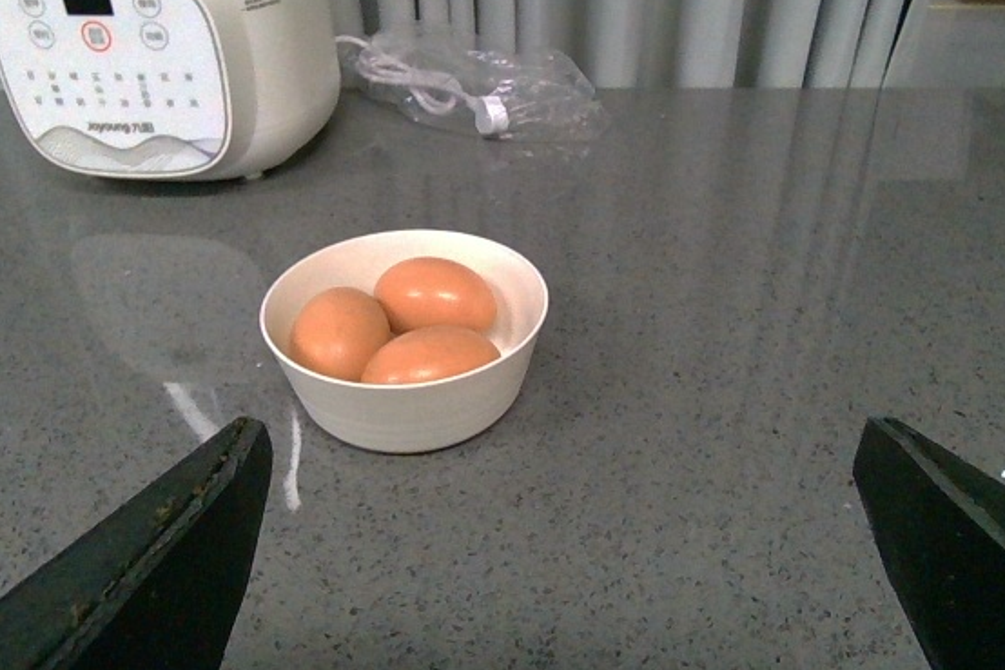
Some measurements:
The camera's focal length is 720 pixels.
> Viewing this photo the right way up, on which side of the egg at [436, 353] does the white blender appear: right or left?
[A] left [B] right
A
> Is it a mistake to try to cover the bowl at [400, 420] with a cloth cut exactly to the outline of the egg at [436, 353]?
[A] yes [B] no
A
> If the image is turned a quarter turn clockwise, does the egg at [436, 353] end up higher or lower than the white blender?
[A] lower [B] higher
A
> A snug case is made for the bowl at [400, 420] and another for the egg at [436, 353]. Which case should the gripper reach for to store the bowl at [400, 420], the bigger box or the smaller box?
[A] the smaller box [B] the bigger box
B
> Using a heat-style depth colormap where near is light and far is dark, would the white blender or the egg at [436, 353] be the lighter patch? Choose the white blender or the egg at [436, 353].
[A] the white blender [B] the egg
B
